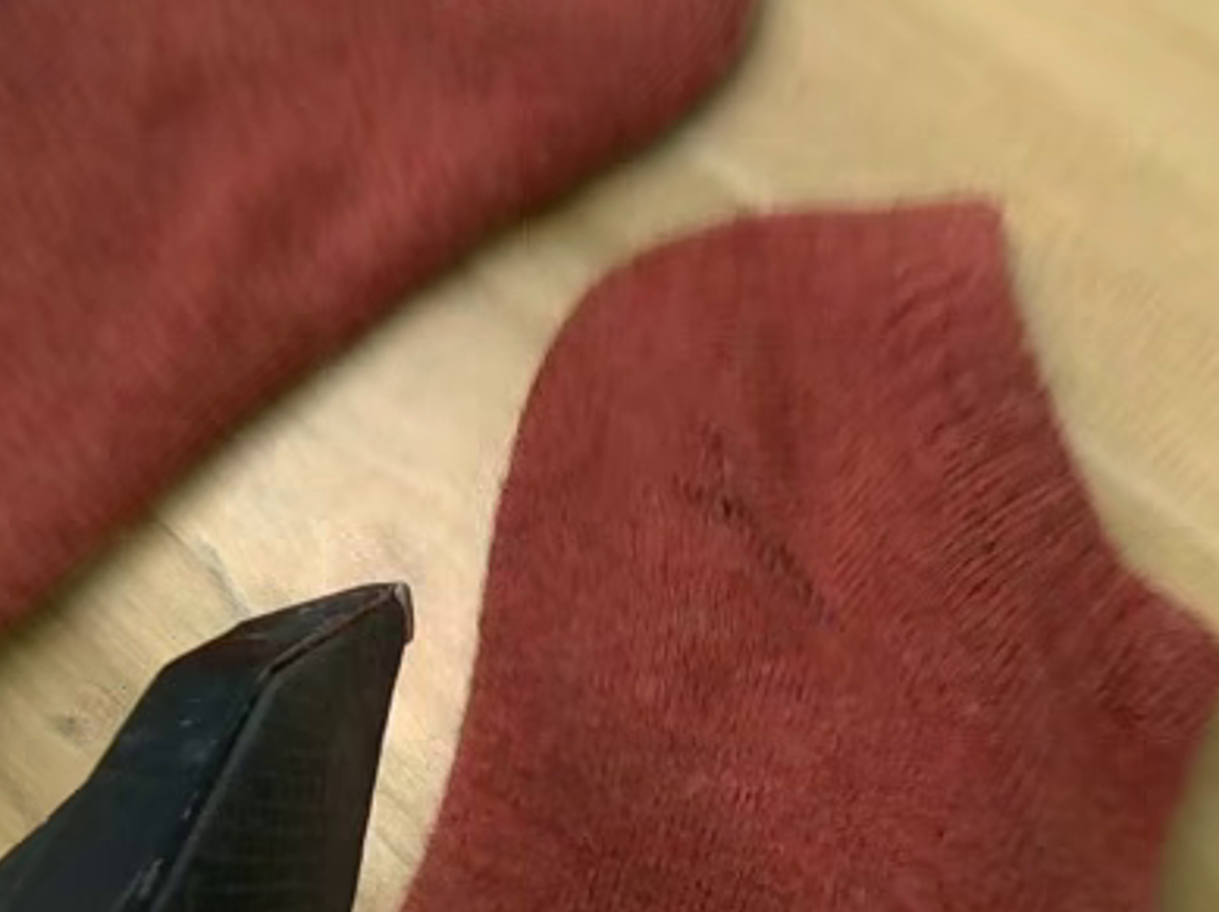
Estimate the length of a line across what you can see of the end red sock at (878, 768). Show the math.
Actual size ≈ 7.4 cm
Opposite edges: (472, 692), (1171, 823)
Apparent size = sqrt((1171 - 472)^2 + (823 - 692)^2) = 711 px
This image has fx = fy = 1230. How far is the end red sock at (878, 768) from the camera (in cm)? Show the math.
Distance = focal length * actual size / apparent size = 1230 * 7.4 / 711 = 12.8 cm
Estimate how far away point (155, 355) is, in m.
0.16
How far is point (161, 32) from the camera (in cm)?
17.7
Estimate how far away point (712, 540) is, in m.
0.14
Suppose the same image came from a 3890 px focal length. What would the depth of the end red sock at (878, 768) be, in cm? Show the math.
Distance = focal length * actual size / apparent size = 3890 * 7.4 / 711 = 40.5 cm
